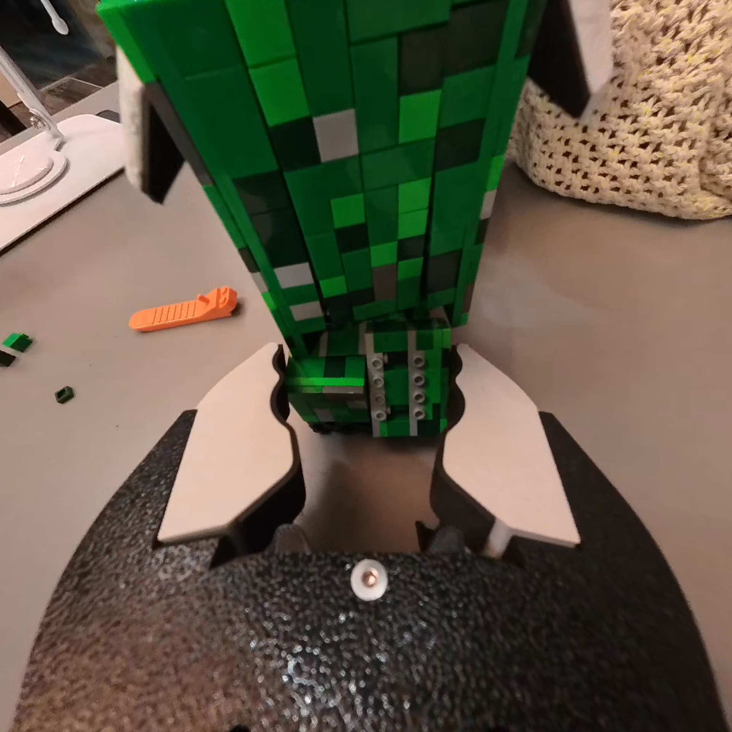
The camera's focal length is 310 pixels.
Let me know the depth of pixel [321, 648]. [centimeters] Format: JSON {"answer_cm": 4.2}
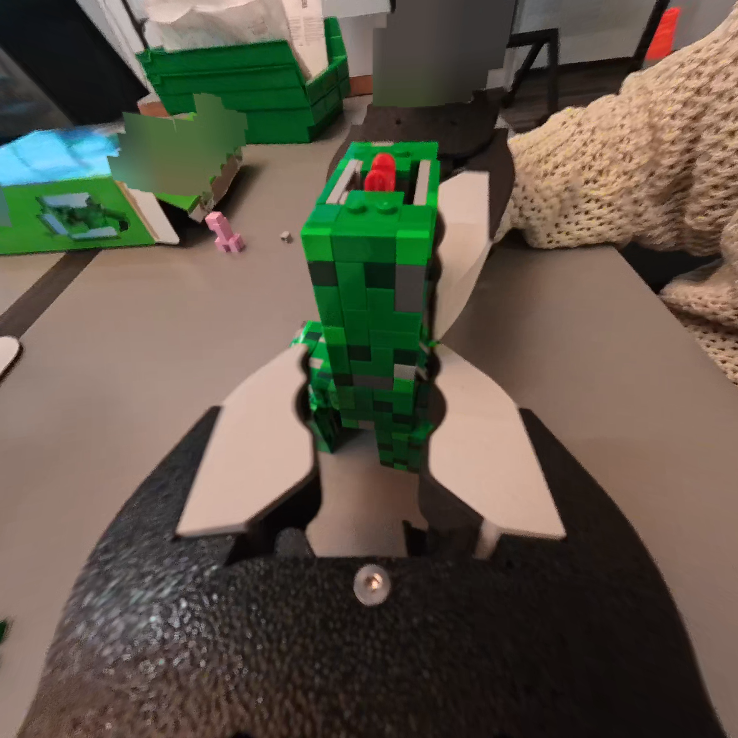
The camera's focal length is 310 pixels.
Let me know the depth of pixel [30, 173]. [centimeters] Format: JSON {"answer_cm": 34.5}
